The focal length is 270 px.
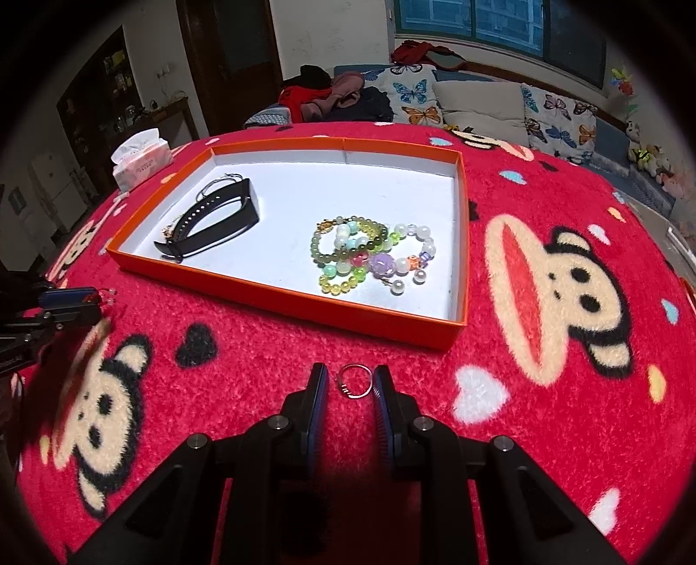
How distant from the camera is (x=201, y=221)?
219mm

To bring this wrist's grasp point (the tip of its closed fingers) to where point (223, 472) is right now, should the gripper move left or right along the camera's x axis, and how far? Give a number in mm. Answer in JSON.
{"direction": "left", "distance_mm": 40}

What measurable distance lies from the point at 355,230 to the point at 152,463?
0.200 metres

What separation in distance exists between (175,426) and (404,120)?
1.584 meters

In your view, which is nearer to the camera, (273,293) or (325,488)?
(325,488)

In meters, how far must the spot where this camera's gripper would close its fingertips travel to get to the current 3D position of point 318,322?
0.035

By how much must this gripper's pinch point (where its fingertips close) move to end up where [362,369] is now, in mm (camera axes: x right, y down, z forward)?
(6, -1, 3)

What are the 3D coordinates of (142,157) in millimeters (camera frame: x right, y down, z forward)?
(-370, -257, 320)

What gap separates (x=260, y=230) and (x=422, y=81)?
64.36 inches

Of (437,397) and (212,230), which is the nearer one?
(437,397)

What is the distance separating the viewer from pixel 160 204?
229 millimetres

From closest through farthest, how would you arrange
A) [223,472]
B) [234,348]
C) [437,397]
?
1. [223,472]
2. [437,397]
3. [234,348]

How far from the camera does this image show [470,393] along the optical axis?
119 mm

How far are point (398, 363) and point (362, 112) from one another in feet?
4.589

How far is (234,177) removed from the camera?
26.3 centimetres

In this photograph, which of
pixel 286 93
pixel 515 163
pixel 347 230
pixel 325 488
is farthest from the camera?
pixel 286 93

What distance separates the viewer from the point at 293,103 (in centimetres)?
107.3

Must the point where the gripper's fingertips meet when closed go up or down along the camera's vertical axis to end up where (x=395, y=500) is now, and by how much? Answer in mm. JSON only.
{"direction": "down", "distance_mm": 51}

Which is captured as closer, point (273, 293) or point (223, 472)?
point (223, 472)

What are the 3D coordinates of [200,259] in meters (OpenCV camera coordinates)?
(-0.117, -0.033, 0.188)

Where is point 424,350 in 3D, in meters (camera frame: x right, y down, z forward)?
(0.040, 0.026, 0.136)

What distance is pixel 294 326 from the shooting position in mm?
150

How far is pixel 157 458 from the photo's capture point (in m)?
0.099

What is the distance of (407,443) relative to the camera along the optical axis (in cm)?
7.3

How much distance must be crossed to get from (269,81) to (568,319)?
2.434m

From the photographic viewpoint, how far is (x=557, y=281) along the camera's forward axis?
0.151 meters

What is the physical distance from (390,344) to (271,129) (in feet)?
1.454
